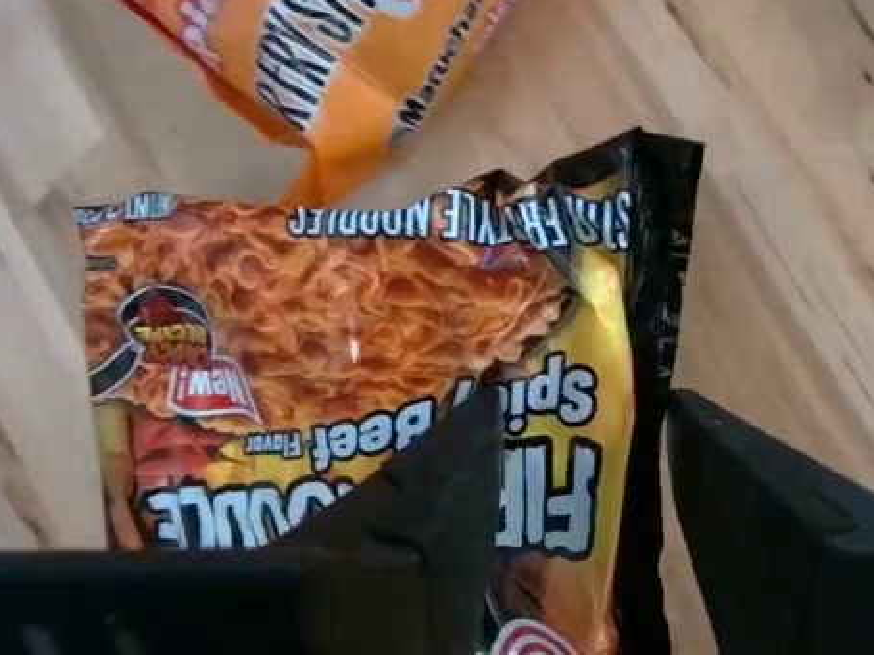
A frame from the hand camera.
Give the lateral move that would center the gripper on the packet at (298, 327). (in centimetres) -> left 5
